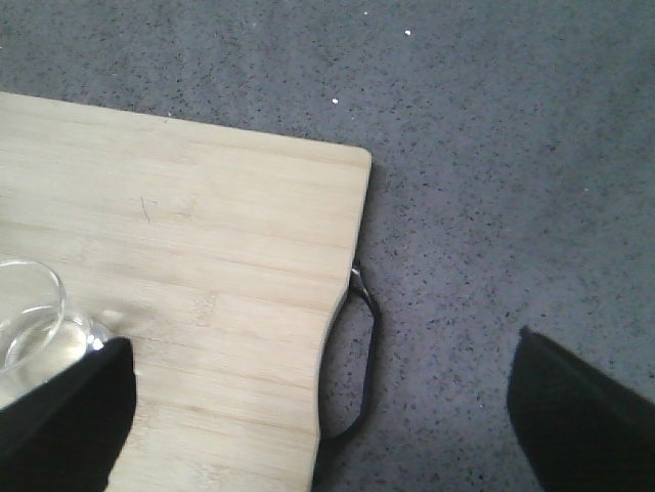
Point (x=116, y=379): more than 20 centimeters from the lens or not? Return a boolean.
False

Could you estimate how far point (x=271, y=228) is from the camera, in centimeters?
Relative to the camera, point (x=271, y=228) sits at a depth of 28.7 centimeters.

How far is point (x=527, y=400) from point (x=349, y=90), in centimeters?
The real-world distance between point (x=527, y=400) and point (x=349, y=90) is approximately 30.5 centimeters.

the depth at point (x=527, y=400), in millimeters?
In camera coordinates, point (x=527, y=400) has a depth of 110 millimeters.

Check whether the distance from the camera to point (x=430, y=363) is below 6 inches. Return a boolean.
False

